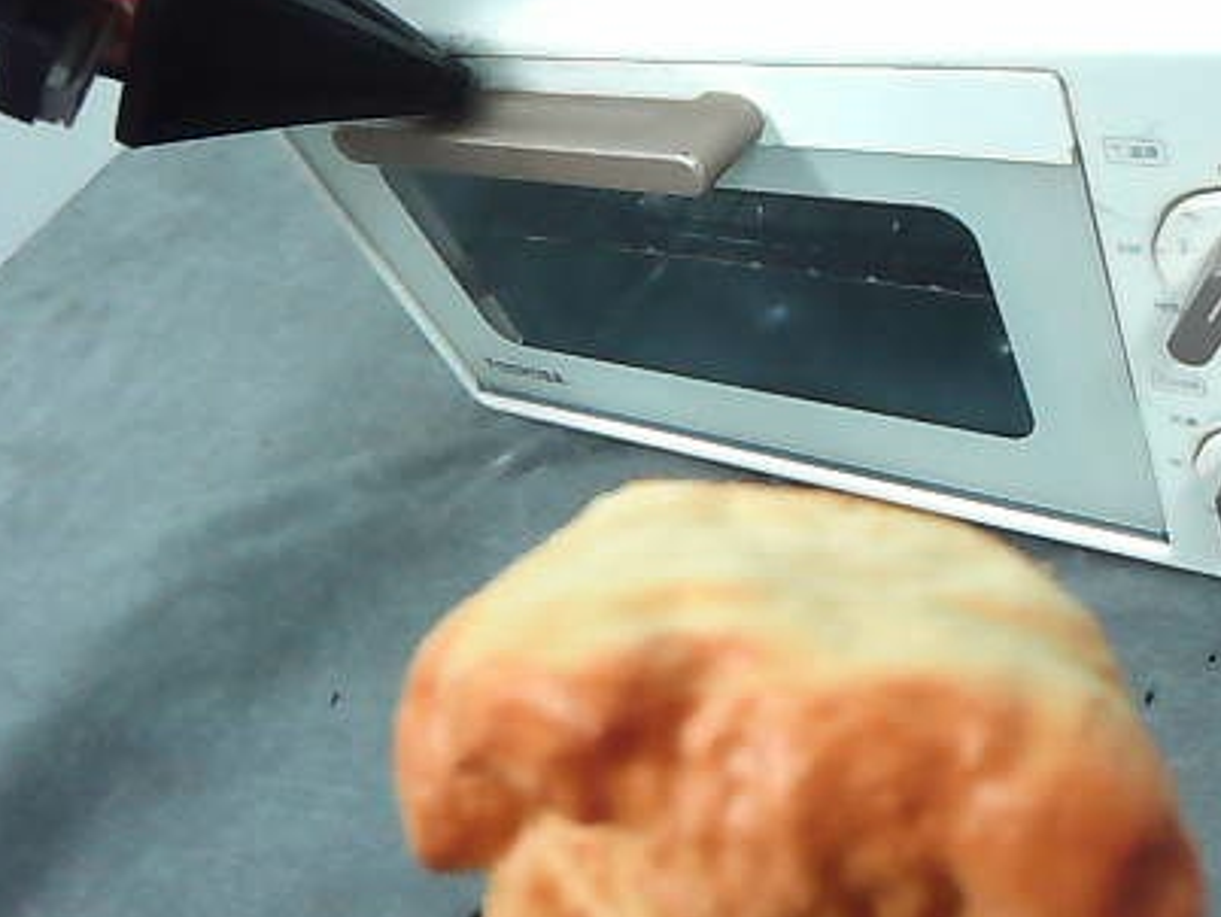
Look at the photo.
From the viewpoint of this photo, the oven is 31.1 centimeters away.
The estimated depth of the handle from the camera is 34.6 centimeters.
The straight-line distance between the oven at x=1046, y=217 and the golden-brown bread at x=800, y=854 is 25.9 centimeters.
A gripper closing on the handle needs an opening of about 2.4 centimeters.
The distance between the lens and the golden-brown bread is 7.7 centimeters.
